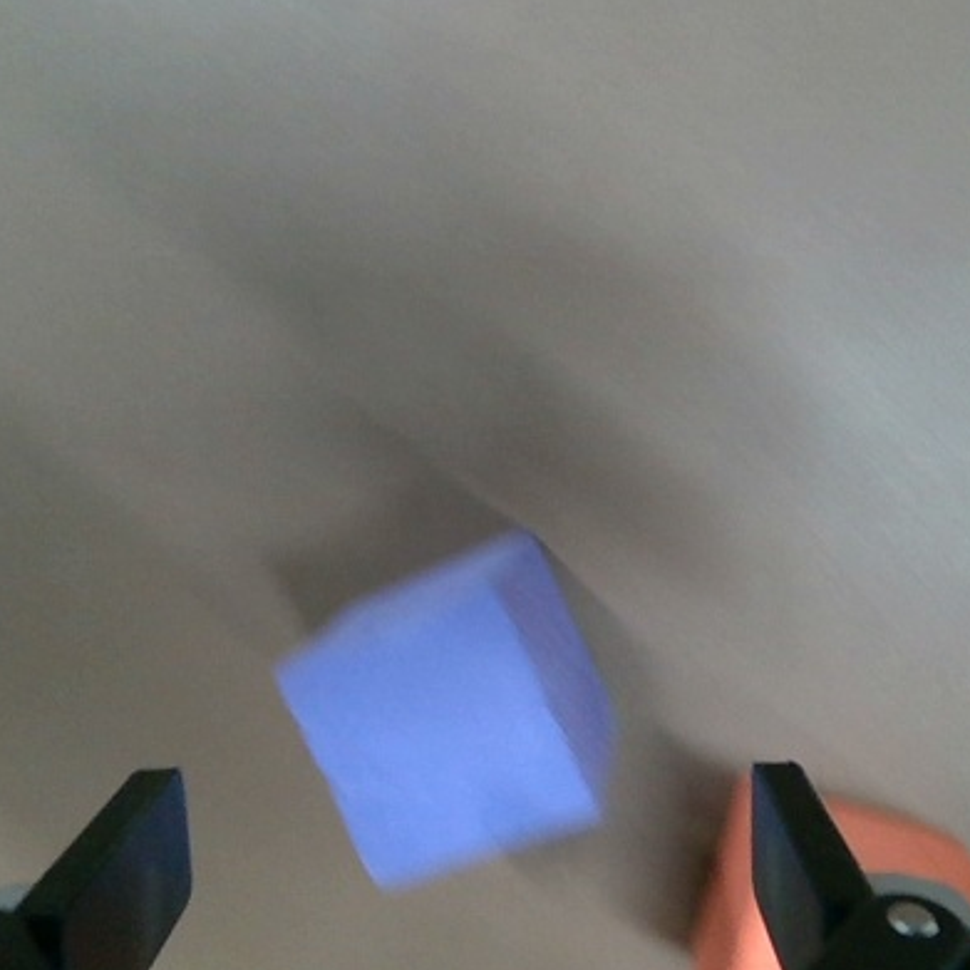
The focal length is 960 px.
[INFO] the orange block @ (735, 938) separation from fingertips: 0.112 m
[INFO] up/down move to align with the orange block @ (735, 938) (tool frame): 0.072 m down
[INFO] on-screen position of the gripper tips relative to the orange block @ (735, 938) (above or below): above
